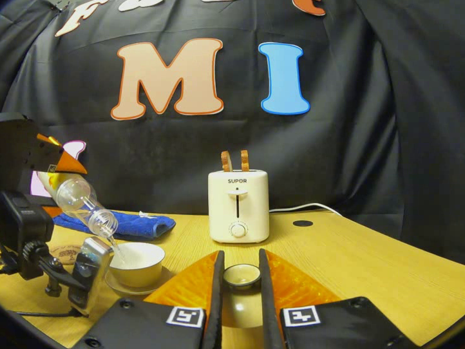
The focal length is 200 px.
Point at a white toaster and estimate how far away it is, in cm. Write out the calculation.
Location: (239, 188)
Edges: (208, 206), (268, 206)
Size in the image = 268 − 208 = 60 px
Physical size ≈ 12.8 cm
Depth = focal length × physical size / size in the image = 200 × 12.8 / 60 = 42.7 cm
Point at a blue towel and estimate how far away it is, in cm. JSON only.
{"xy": [138, 228], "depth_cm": 39.7}
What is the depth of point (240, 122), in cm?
67.5
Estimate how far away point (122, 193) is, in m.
0.645
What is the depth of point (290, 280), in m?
0.097
